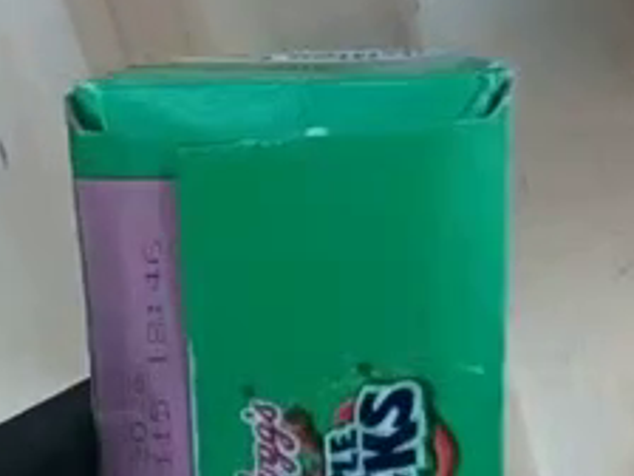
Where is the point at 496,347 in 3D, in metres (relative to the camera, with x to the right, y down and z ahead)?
(0.016, 0.010, 0.082)

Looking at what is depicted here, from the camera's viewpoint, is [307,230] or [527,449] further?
[527,449]

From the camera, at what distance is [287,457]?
0.085 meters

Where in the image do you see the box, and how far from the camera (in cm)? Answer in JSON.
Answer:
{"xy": [295, 415], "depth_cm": 8.4}

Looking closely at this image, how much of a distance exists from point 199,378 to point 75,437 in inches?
0.60

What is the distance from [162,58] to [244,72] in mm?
120

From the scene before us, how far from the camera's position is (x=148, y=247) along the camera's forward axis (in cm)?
8.4

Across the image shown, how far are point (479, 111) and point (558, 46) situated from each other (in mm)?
125

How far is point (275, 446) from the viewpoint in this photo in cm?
8.5

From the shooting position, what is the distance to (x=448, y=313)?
0.081 meters

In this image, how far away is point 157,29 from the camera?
0.204 meters

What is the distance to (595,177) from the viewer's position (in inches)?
7.81

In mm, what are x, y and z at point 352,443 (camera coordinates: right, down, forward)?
(3, 19, 84)

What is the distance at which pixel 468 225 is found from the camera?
80 mm

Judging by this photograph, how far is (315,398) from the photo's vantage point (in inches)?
3.30

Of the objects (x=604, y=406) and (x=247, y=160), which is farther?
(x=604, y=406)
